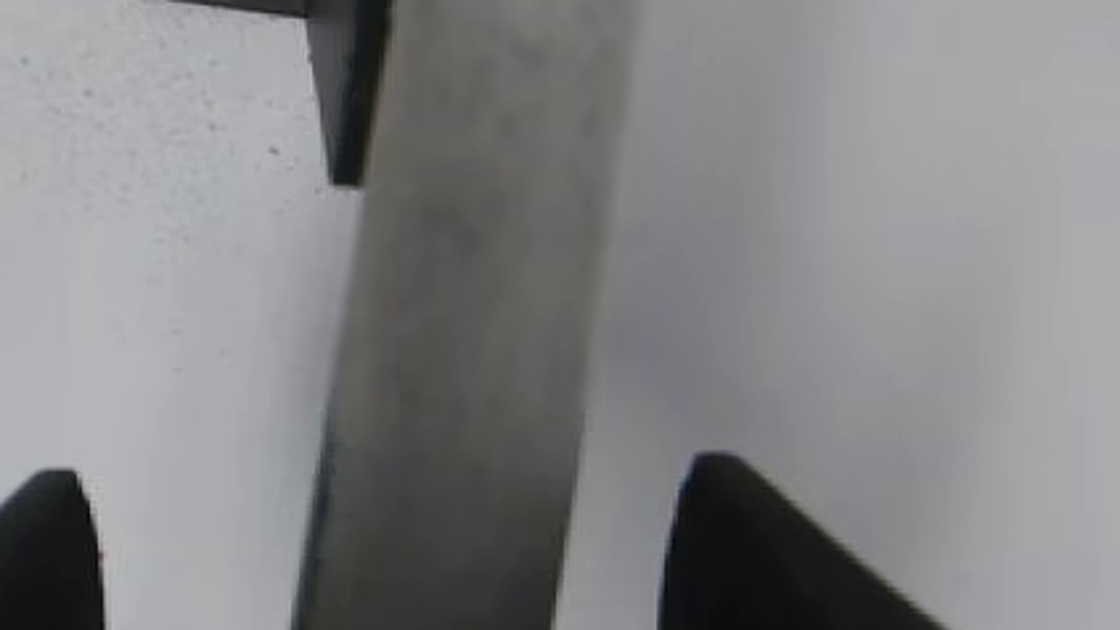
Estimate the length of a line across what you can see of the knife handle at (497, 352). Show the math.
Actual size ~ 1.7 cm
Endpoints: (344, 328), (584, 367)
Size in the image = sqrt((584 - 344)**2 + (367 - 328)**2) = 243 px
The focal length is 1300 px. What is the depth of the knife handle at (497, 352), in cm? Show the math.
Distance from the camera = focal length * actual size / size in the image = 1300 * 1.7 / 243 = 9.1 cm
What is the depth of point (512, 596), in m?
0.09
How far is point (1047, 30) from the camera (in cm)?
22.8
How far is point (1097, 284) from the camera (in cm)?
24.6
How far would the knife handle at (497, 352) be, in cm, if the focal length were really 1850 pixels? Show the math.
Distance from the camera = focal length * actual size / size in the image = 1850 * 1.7 / 243 = 12.9 cm
